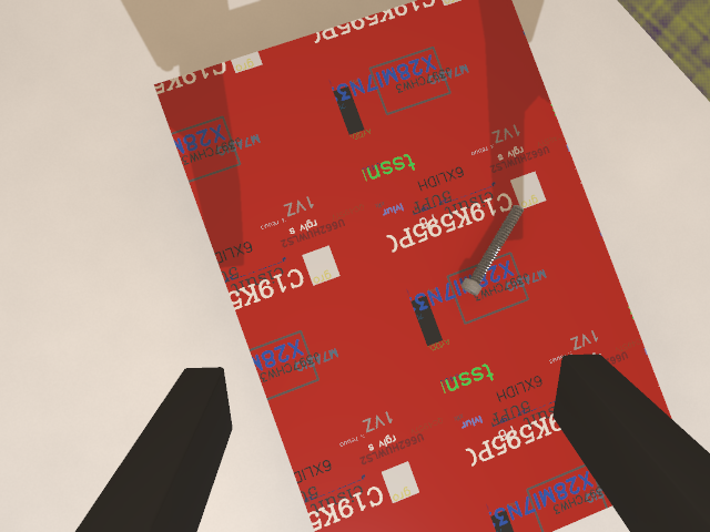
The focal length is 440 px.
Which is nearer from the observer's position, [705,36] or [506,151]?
[506,151]

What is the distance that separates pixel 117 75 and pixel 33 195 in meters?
0.055

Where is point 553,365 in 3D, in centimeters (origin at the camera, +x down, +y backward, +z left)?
(3.4, -14.9, -6.7)

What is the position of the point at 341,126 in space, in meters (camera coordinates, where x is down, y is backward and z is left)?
(-0.047, -0.149, 0.005)

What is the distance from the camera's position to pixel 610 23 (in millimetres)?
182

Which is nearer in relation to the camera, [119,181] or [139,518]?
[139,518]

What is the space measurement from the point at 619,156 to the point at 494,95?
0.221 feet

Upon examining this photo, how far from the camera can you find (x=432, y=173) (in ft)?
0.492

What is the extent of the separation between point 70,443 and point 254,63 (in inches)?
5.95

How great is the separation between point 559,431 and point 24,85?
0.231m

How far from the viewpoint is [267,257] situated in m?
0.145

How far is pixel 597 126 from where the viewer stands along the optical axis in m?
0.180

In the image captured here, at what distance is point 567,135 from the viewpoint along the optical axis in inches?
7.04

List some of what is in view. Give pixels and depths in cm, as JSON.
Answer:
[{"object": "book", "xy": [381, 252], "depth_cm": 14.8}, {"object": "bolt", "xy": [492, 252], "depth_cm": 14.5}]

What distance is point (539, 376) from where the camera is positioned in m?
0.149

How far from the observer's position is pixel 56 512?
0.524 feet

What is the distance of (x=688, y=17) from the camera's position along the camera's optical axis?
0.609 ft

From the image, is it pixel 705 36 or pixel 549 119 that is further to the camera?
pixel 705 36
